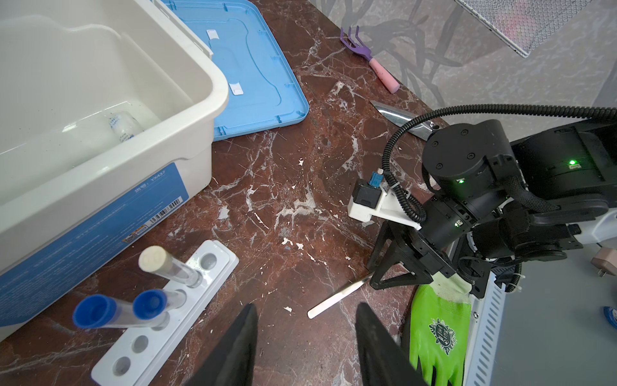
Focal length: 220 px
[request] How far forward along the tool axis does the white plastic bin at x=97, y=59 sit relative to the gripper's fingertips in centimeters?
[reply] 26.4 cm
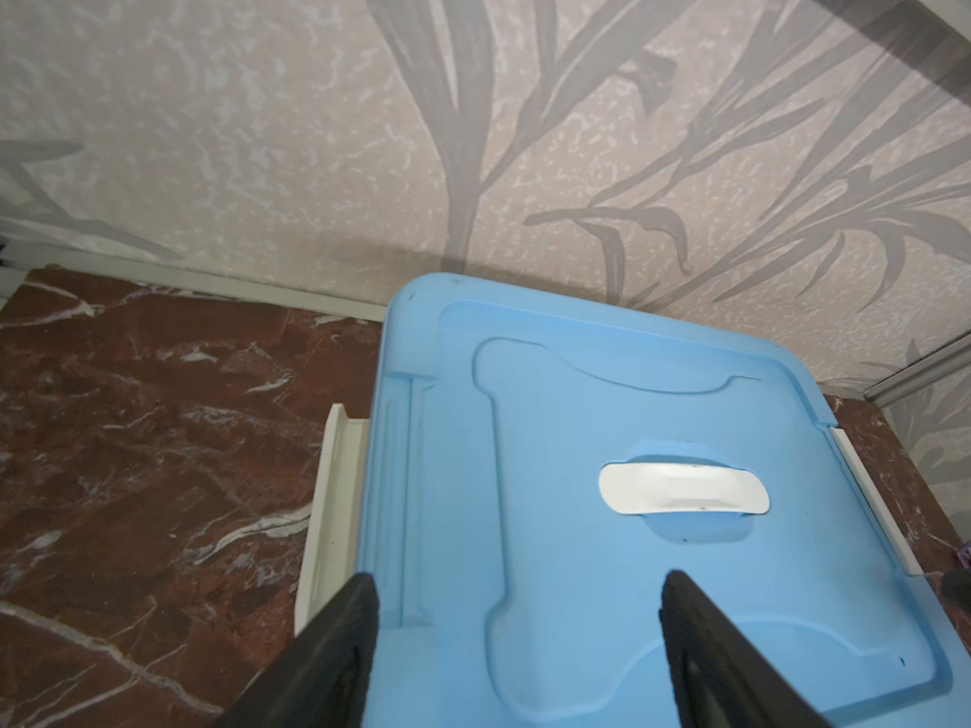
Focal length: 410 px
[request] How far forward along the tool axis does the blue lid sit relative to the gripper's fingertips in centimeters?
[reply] 13.0 cm
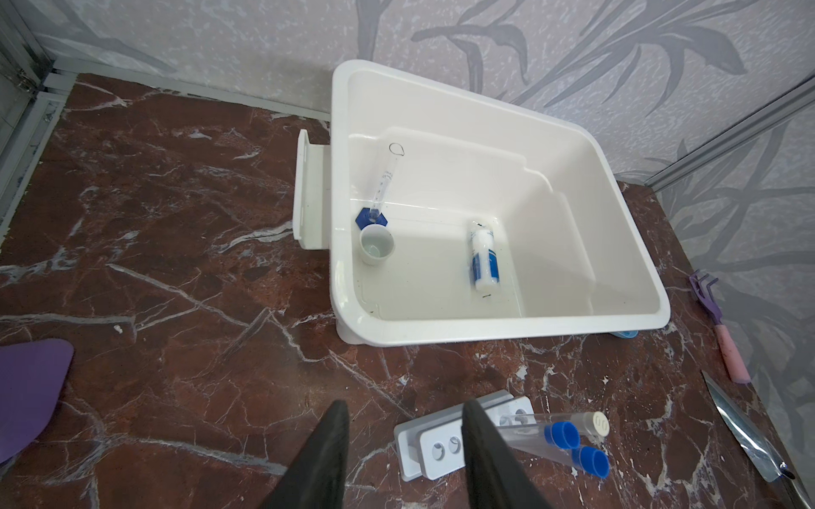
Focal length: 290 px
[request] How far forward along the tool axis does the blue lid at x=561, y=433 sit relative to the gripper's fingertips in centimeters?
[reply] 6.1 cm
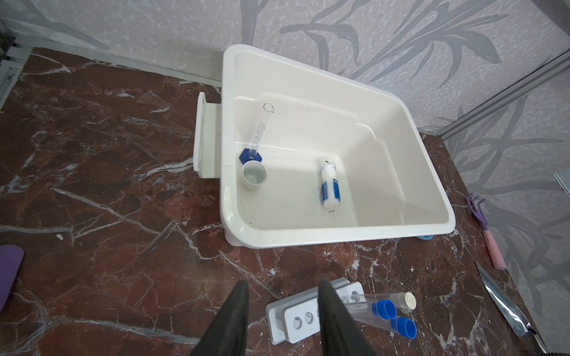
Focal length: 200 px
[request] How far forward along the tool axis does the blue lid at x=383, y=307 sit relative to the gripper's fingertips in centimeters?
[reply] 5.9 cm
